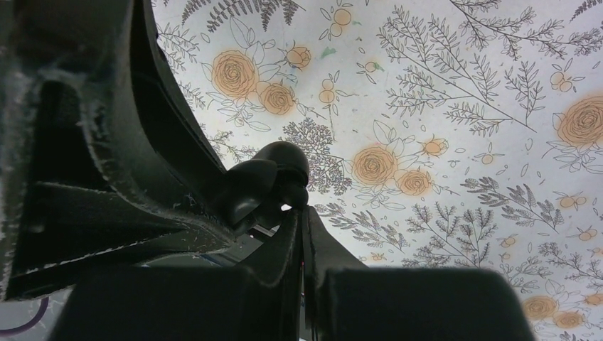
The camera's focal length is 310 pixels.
nearer to lens (the spot at pixel (277, 18) / the spot at pixel (340, 195)) = The spot at pixel (277, 18)
real distance the spot at pixel (466, 126) to the spot at pixel (510, 95) = 0.038 m
the spot at pixel (483, 81) distance from lens = 0.239 m
